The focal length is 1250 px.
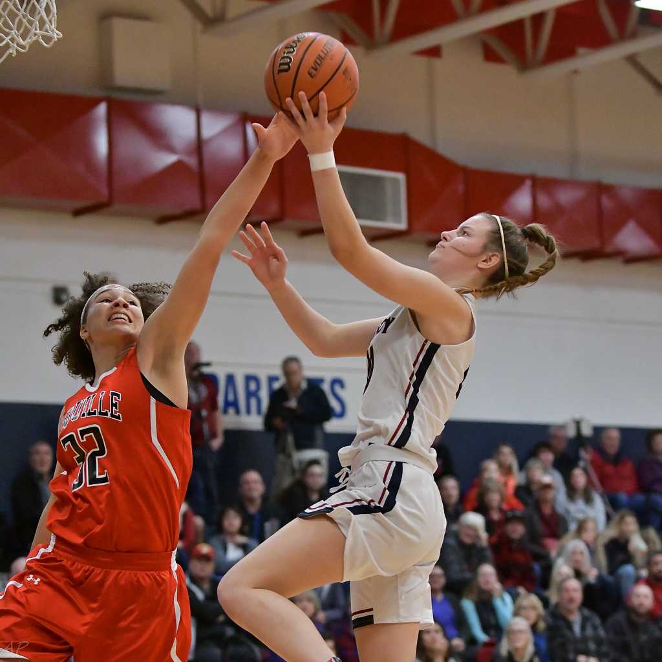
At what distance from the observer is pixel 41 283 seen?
1277 centimetres

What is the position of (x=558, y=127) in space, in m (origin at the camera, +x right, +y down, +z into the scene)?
(3.03, -2.71, 16.59)

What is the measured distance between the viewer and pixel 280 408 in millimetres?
12375

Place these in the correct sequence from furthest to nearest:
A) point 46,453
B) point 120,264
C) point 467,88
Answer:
point 467,88
point 120,264
point 46,453

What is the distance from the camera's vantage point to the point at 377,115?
49.3 feet

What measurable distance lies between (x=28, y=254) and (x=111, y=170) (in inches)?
48.0

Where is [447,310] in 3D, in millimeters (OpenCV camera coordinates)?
(394, -69, 4234)

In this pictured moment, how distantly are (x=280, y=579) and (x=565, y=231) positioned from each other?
12.3 meters

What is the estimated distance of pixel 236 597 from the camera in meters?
4.03

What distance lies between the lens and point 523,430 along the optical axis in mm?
15484

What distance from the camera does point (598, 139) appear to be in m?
16.9

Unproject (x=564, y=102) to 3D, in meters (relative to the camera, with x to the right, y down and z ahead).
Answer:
(3.11, -3.05, 16.66)

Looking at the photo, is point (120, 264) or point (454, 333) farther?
point (120, 264)

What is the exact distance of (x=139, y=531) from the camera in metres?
4.30

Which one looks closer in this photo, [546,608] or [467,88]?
[546,608]

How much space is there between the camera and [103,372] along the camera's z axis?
461 cm

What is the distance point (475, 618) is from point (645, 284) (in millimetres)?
7208

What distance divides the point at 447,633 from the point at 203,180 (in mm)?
5314

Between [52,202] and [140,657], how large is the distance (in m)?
8.85

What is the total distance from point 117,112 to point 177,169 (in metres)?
0.85

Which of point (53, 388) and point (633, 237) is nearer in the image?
point (53, 388)

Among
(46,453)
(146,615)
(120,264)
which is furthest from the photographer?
(120,264)

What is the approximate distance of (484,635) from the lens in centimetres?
1130
